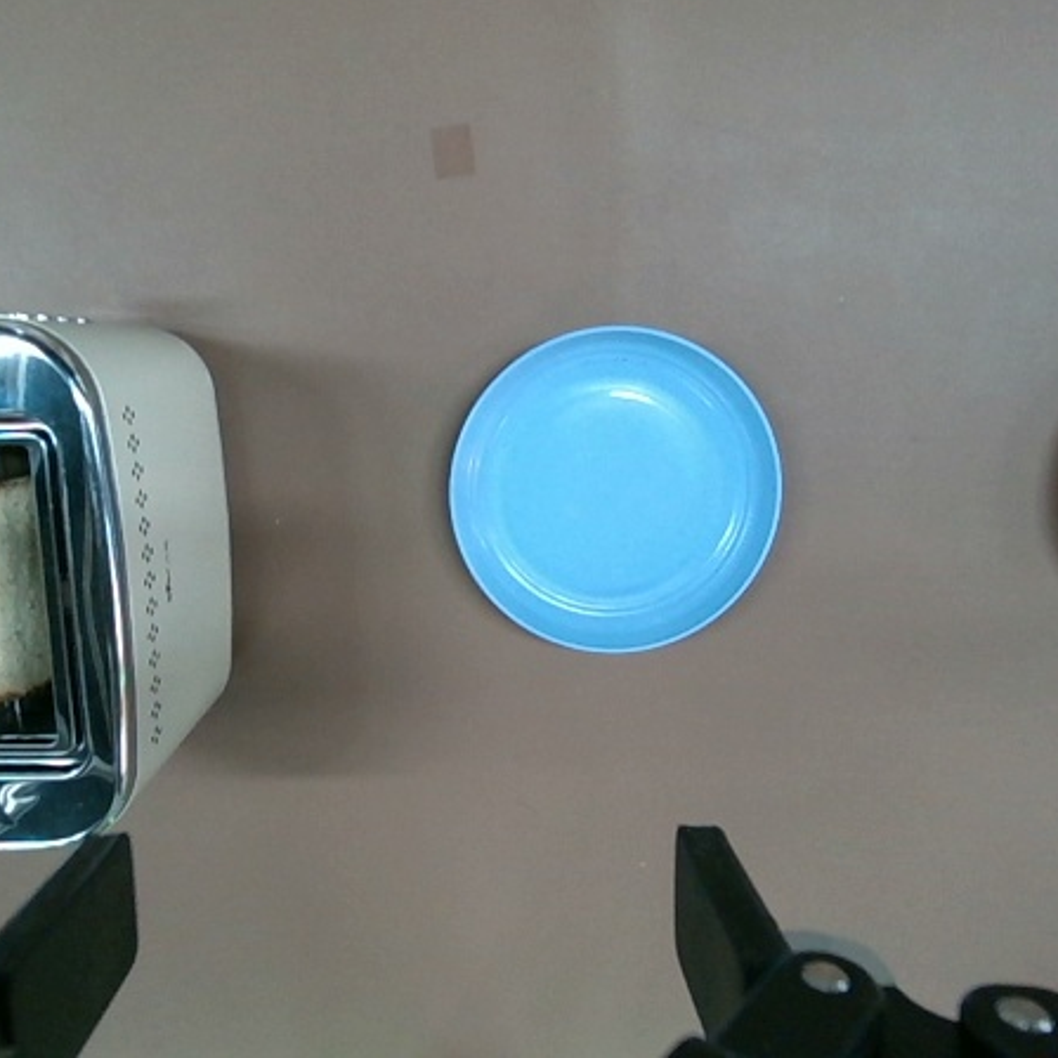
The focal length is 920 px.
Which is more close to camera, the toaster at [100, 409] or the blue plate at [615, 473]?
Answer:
The toaster.
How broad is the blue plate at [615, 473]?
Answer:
19.9 cm.
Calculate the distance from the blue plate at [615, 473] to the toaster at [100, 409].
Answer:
30.0 cm.
